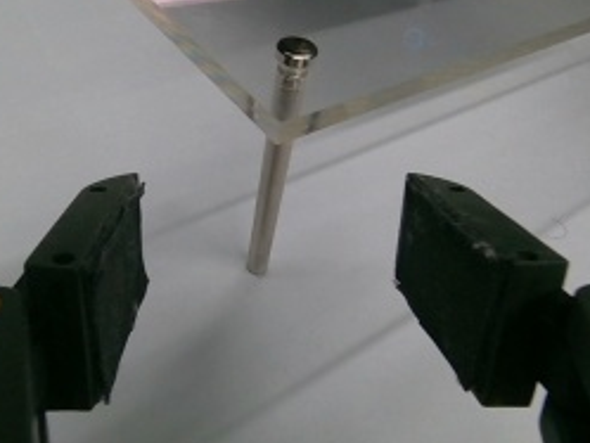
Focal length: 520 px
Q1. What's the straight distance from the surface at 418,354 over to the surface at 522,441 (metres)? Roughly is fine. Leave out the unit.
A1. 0.03

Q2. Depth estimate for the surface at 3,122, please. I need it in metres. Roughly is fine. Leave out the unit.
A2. 0.15

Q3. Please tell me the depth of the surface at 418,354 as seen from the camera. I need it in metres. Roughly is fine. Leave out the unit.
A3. 0.15

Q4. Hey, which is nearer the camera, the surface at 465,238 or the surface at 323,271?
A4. surface at 465,238

